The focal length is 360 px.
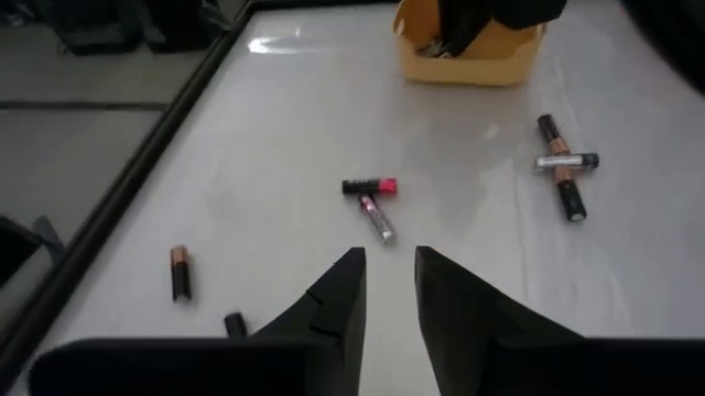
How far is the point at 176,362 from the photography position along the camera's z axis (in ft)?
0.114

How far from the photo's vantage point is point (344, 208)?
0.322 m

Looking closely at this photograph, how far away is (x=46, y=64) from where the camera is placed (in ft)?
7.851

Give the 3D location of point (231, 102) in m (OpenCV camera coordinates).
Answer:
(-0.152, -0.122, 0.441)

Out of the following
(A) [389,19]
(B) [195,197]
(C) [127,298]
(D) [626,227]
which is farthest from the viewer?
(A) [389,19]

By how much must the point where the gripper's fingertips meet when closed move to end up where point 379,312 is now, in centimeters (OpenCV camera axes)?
(0.8, 6.3, 15.2)

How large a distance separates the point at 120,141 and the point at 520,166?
1972 millimetres

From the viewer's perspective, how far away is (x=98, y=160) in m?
1.699

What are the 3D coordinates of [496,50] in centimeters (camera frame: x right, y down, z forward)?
(16.5, -17.7, 41.3)

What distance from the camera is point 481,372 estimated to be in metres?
0.062

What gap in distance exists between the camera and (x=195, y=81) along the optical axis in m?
0.461

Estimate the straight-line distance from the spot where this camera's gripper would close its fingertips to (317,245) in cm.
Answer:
19.8

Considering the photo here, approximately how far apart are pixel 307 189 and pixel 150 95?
2061 millimetres

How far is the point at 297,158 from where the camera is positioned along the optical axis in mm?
367

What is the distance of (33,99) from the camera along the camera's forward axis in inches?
83.99

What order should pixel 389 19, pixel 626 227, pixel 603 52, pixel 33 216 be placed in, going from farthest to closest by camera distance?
1. pixel 33 216
2. pixel 389 19
3. pixel 603 52
4. pixel 626 227

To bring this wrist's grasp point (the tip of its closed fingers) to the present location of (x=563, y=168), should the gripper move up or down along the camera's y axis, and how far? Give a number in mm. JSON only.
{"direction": "up", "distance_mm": 46}

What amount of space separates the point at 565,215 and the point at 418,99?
0.193 metres

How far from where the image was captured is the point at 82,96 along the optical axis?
2.082m

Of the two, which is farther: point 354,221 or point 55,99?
point 55,99

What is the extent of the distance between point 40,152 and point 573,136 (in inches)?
92.14

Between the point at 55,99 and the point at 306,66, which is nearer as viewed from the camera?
the point at 306,66

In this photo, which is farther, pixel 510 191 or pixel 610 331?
pixel 510 191

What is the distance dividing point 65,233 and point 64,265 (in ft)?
4.786

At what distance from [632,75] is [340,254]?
0.359 metres

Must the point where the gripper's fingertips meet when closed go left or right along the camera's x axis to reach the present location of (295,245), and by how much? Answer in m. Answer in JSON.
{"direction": "left", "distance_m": 0.061}

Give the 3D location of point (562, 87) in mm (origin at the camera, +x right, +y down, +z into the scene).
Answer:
(220, -121, 375)
